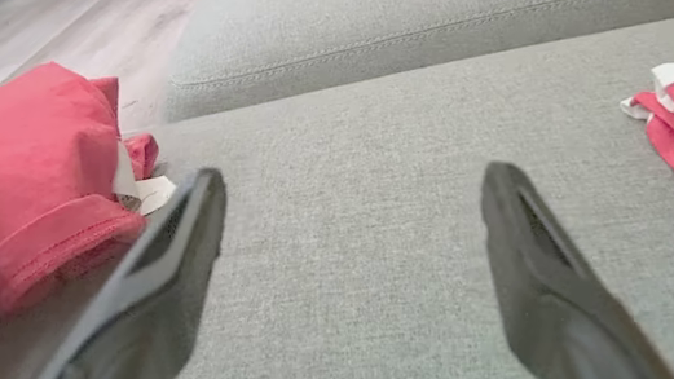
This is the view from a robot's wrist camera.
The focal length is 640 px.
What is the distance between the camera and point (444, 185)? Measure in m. around 0.280 m
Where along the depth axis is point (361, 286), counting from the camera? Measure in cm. around 24.0 cm
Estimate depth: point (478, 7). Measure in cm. around 57.0 cm
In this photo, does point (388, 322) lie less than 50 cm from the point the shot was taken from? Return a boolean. true
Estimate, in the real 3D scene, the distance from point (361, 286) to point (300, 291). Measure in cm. around 2.3 cm
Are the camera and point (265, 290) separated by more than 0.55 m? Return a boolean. false
